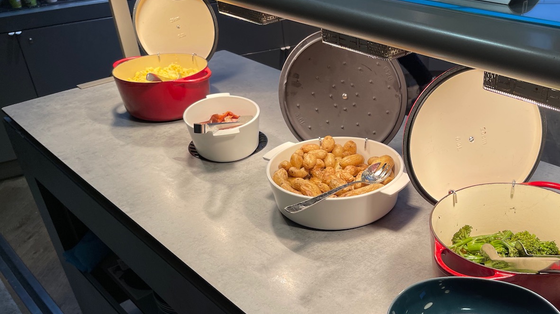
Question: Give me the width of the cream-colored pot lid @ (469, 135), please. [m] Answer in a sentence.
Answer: The span of the cream-colored pot lid @ (469, 135) from edge to edge is 0.269 meters.

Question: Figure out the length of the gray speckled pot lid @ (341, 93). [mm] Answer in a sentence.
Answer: The longest measurement of the gray speckled pot lid @ (341, 93) is around 282 millimeters.

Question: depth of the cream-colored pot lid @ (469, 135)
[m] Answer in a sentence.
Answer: Seen from the camera, the cream-colored pot lid @ (469, 135) lies at a depth of 1.412 meters.

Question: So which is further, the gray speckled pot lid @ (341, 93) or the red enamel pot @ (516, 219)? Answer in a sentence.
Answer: Of the two, the gray speckled pot lid @ (341, 93) and the red enamel pot @ (516, 219), the farther is the gray speckled pot lid.

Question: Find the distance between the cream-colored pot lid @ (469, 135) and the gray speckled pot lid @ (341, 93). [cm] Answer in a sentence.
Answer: A string stretched from the cream-colored pot lid @ (469, 135) to the gray speckled pot lid @ (341, 93) would measure 35.2 centimeters.

